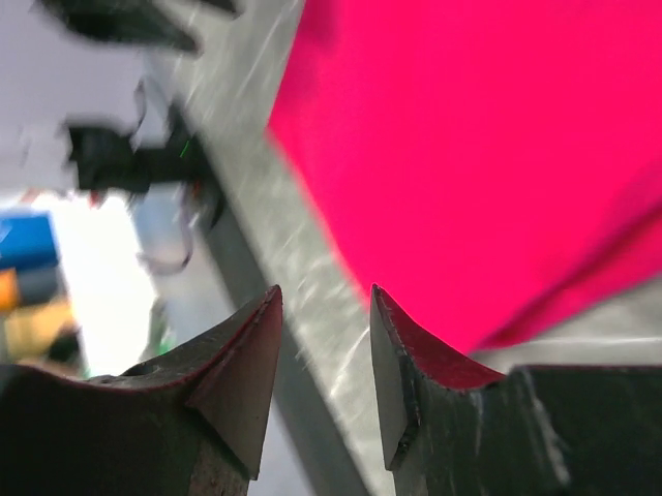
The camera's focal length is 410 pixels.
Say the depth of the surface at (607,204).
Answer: ~147 mm
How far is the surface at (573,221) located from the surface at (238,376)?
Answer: ~138 mm
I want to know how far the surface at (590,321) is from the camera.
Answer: ~179 mm
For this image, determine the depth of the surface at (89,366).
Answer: ~2136 mm
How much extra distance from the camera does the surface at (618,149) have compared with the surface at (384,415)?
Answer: ~33 mm
